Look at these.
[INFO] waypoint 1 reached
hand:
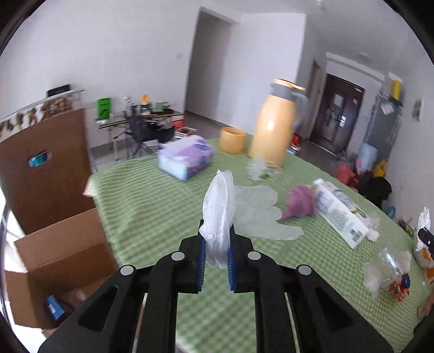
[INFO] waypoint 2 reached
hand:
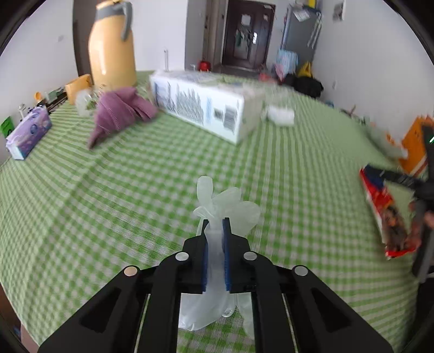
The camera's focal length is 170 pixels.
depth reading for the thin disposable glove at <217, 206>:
0.131 m.
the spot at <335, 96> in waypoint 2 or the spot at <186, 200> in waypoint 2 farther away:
The spot at <335, 96> in waypoint 2.
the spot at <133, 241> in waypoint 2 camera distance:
0.135 m.
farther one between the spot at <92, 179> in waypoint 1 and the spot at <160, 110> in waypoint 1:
The spot at <160, 110> in waypoint 1.
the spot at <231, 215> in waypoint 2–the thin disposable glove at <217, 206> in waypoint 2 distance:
0.015 m.
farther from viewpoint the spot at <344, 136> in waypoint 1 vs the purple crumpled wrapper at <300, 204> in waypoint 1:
The spot at <344, 136> in waypoint 1.
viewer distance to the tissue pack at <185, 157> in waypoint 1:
0.416 m.
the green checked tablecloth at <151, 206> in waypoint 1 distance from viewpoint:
0.334 m.
